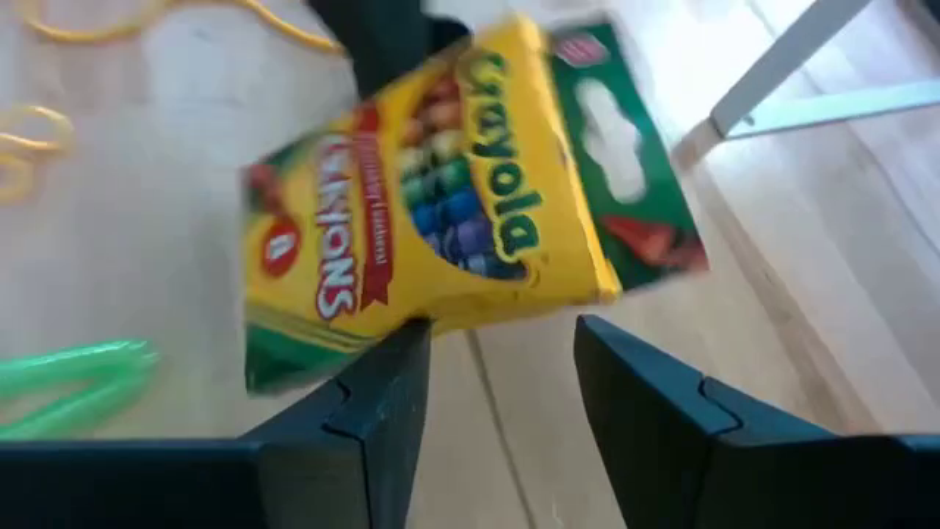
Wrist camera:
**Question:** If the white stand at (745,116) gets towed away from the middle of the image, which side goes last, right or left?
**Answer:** left

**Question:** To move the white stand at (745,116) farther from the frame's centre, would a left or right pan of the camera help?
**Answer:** left

